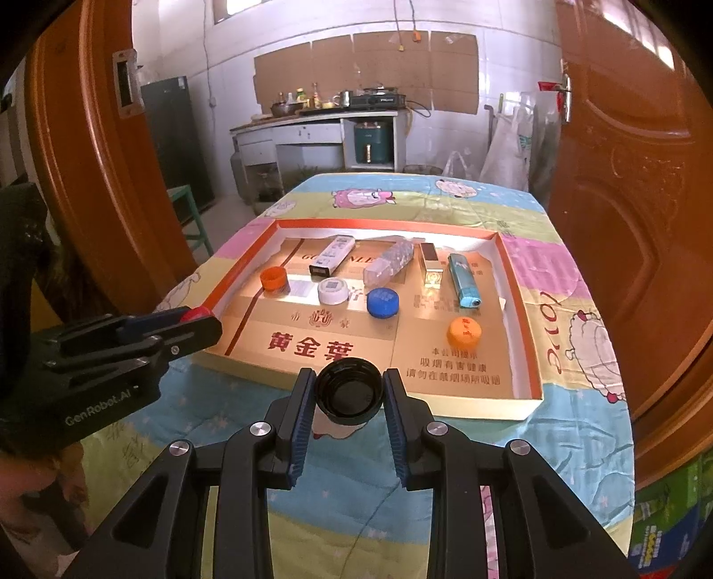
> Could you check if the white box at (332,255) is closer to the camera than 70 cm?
yes
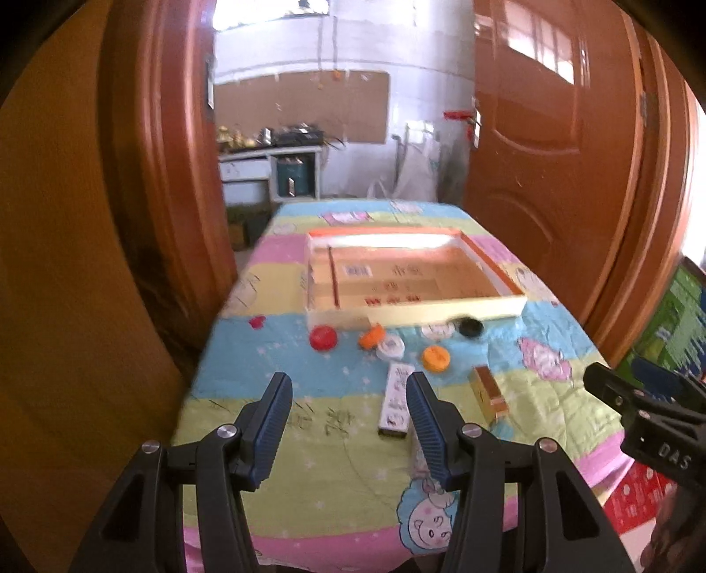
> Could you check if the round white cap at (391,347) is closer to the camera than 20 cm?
no
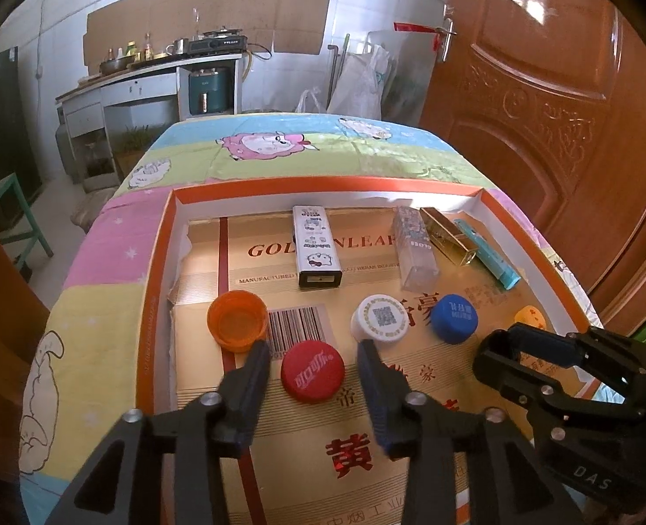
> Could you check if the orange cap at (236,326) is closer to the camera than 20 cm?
yes
